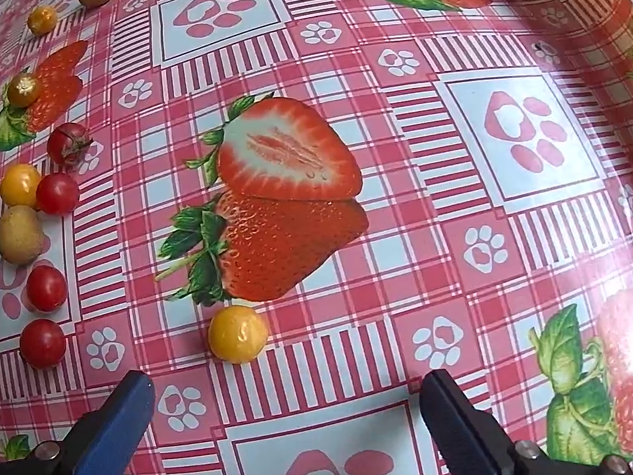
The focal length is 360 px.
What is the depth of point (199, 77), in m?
0.15
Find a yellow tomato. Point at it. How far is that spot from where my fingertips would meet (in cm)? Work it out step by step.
Where the fingertips would meet: at (288, 376), depth ≈ 12.9 cm
Yellow tomato: at (237, 336), depth ≈ 11.4 cm
Ahead = object depth − fingertip depth = 11.4 − 12.9 = -1.5 cm
Right of the fingertips ≈ -1.6 cm
Down from the fingertips ≈ -1.8 cm
Straight-line distance = √(ahead² + right² + down²) = √((-1.5)² + (-1.6)² + (-1.8)²) = 2.8 cm
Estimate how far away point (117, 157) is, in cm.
15.0
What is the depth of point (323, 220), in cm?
13.2
